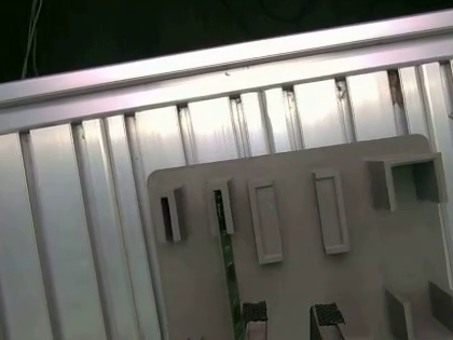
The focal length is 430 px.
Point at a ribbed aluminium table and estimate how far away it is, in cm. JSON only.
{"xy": [49, 216], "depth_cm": 31.8}
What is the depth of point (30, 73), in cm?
113.7
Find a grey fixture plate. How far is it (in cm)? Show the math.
Pixel: (297, 163)
Opposite edges: (163, 298), (444, 261)
Apparent size = sqrt((444 - 163)^2 + (298 - 261)^2) = 283 px
Actual size: about 20.7 cm
Distance from the camera = focal length * actual size / apparent size = 430 * 20.7 / 283 = 31.5 cm
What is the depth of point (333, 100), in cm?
31.8
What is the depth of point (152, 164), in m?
0.318
